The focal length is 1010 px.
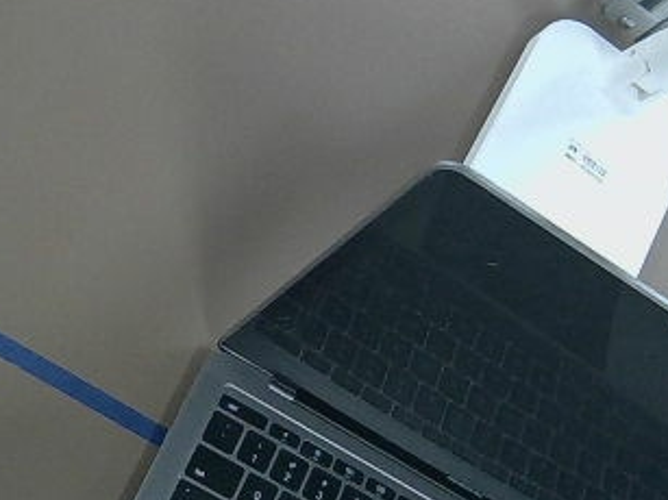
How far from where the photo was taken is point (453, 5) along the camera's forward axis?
0.626 m

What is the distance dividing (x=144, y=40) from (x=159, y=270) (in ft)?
0.417

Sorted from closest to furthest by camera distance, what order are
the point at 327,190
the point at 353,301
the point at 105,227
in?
the point at 353,301 < the point at 105,227 < the point at 327,190

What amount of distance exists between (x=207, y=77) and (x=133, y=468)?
213 mm

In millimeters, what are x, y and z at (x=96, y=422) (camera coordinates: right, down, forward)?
(-113, 83, 471)

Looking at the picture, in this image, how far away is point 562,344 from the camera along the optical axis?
0.395 meters

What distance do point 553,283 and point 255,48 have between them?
0.861 ft

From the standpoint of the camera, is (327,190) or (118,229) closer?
(118,229)

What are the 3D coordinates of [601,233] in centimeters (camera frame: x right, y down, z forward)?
(15.5, -0.9, 60.7)

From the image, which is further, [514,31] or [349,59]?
[514,31]

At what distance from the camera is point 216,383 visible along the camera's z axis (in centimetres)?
49.6

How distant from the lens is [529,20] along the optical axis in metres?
0.645

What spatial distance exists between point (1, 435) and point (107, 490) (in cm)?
5.6

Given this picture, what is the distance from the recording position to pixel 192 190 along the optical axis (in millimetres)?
524

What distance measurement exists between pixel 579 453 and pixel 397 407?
8.5cm

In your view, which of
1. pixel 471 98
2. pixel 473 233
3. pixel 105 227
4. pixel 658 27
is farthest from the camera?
pixel 658 27

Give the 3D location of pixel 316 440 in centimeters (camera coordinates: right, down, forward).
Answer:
(-0.9, 9.6, 50.8)

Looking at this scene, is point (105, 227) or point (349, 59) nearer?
point (105, 227)

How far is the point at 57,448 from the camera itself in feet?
1.510

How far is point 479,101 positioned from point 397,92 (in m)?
0.054

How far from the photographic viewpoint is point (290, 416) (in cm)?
50.6

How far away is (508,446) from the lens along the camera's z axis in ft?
1.565

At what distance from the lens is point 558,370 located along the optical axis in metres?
0.409
